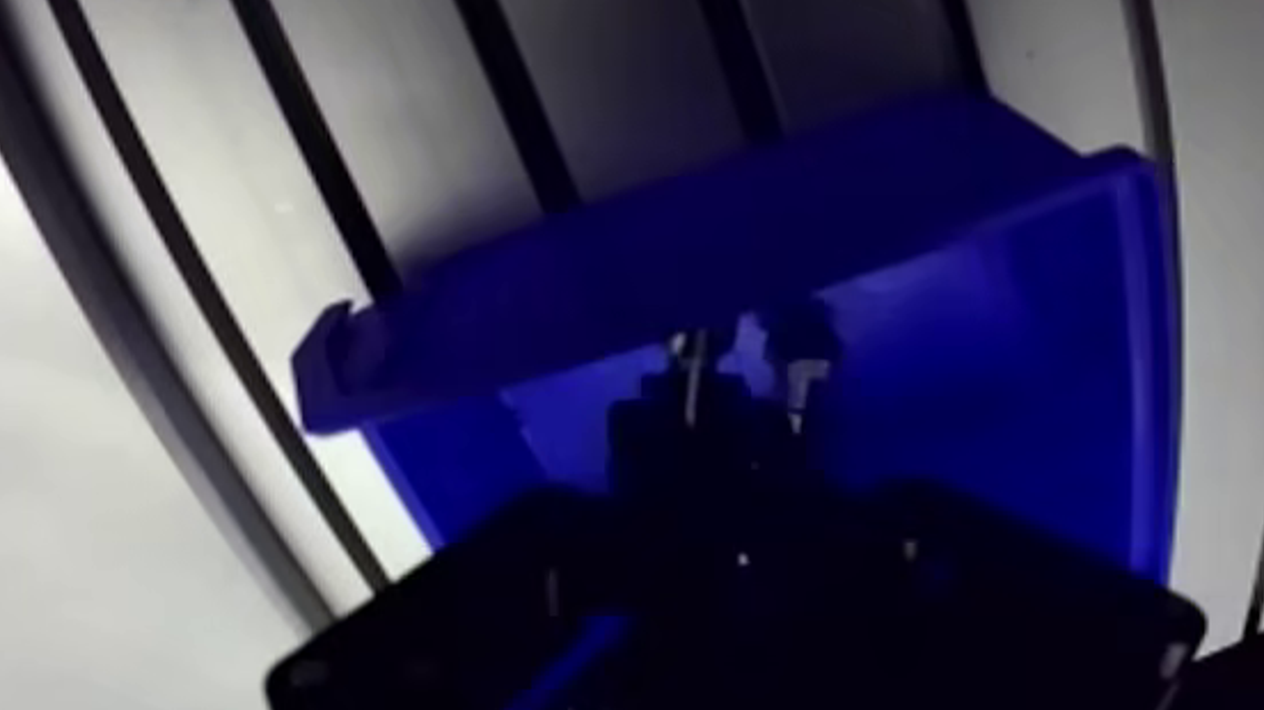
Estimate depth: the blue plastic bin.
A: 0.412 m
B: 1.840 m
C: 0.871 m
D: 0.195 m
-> D
